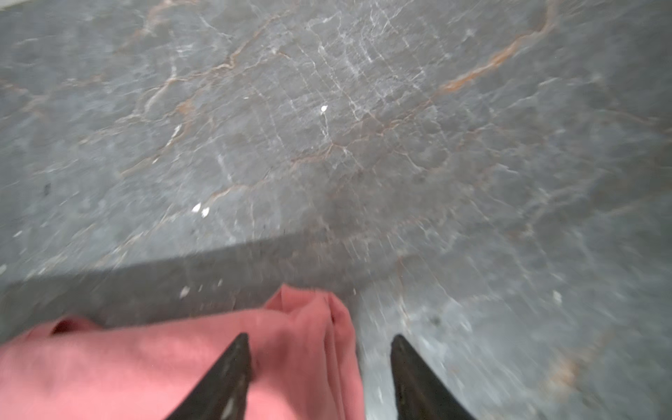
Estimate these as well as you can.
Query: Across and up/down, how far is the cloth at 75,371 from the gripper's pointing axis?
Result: It's 128 millimeters to the left and 40 millimeters down.
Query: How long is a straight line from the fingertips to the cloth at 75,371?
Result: That's about 135 millimeters.
